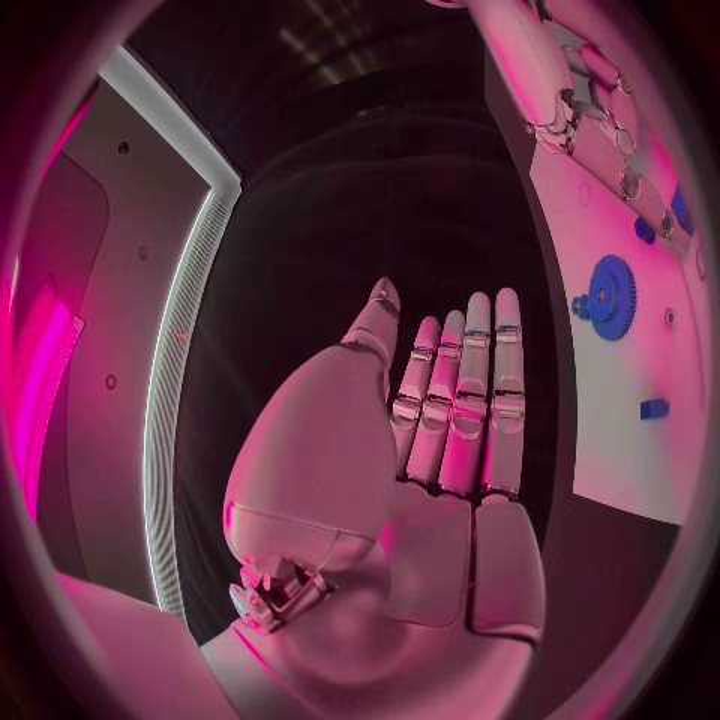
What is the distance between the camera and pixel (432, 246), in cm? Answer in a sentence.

The distance between the lens and pixel (432, 246) is 52.3 centimetres.

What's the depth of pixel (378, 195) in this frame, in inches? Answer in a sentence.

Relative to the camera, pixel (378, 195) sits at a depth of 25.2 inches.

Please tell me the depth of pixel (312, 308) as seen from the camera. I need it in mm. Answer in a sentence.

From where the picture was taken, pixel (312, 308) is about 637 millimetres away.

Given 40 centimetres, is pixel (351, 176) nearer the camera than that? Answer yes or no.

no

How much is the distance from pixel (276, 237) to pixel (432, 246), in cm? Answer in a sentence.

The direct distance between pixel (276, 237) and pixel (432, 246) works out to 67.6 centimetres.

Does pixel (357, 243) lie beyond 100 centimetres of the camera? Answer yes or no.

no

